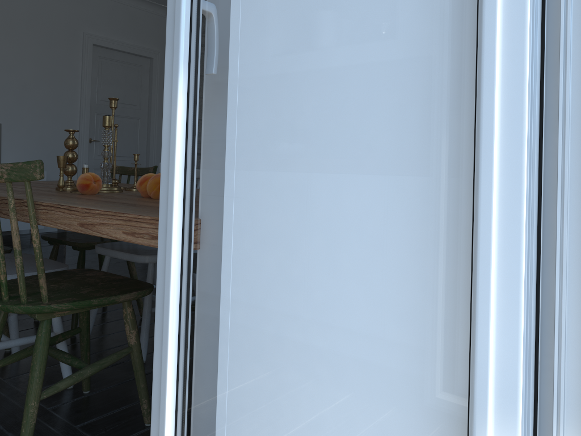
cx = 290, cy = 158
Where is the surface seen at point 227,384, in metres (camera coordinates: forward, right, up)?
(14.22, -1.78, -6.44)

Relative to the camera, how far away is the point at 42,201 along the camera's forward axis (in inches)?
52.0

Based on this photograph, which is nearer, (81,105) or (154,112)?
(81,105)

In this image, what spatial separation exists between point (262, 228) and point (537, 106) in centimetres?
1579

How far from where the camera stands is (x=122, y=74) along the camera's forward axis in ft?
22.2

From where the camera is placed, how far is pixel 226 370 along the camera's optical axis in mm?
14370

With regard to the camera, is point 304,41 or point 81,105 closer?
point 81,105

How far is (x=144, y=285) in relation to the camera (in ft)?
5.17

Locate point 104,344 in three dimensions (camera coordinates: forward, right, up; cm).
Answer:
(229, -85, -85)

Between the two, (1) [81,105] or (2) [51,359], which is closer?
(2) [51,359]

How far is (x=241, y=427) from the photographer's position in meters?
13.8

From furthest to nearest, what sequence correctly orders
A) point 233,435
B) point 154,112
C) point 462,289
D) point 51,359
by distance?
point 462,289, point 233,435, point 154,112, point 51,359

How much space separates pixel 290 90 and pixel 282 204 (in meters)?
3.74

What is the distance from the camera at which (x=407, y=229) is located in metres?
16.5

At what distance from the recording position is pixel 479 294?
0.49 meters

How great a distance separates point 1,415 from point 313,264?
15.0m

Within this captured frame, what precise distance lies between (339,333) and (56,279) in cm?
1515

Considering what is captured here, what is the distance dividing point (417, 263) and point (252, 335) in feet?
18.9

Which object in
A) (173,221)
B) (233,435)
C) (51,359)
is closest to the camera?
(173,221)

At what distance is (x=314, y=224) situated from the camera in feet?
54.1

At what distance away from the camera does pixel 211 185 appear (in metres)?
15.6

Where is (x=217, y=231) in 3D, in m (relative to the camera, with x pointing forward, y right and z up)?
(15.51, -2.26, -2.26)

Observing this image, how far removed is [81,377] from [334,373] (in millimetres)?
15146
